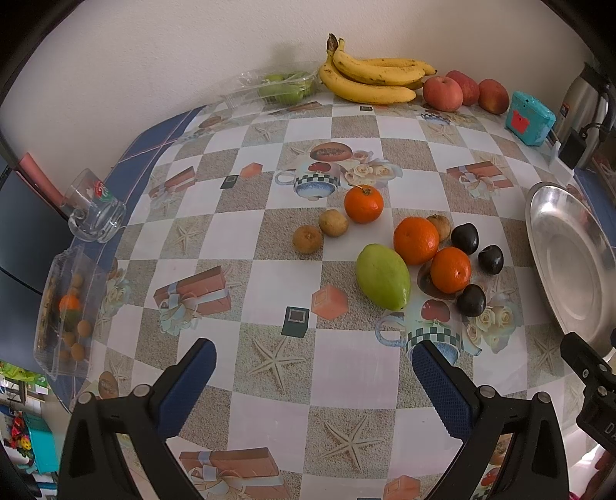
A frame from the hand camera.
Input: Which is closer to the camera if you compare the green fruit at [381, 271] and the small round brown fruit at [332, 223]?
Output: The green fruit
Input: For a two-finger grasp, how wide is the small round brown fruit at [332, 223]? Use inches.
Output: 1 in
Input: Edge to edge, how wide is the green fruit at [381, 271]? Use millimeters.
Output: 49 mm
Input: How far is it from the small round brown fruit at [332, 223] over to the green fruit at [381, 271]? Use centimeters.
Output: 7 cm
